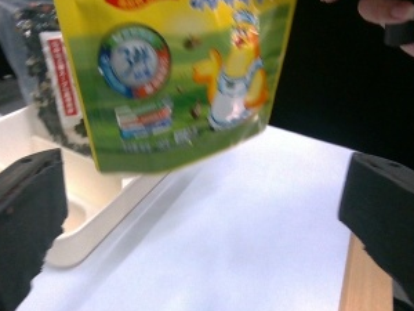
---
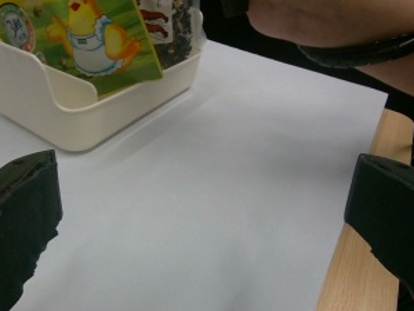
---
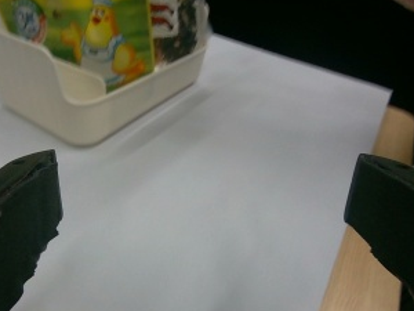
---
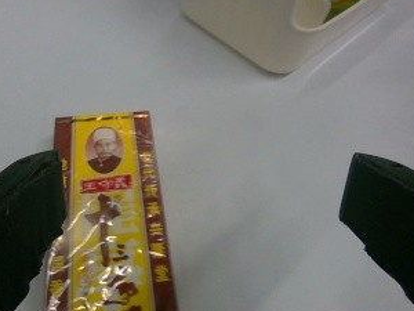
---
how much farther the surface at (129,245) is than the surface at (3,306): 8.5 cm
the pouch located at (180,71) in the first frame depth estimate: 19.4 cm
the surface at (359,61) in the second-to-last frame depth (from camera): 64.9 cm
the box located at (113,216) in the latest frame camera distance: 15.0 cm
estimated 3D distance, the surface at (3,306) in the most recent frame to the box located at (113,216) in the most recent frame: 9.2 cm
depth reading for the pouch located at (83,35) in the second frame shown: 24.6 cm
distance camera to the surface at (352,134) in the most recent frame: 24.0 cm
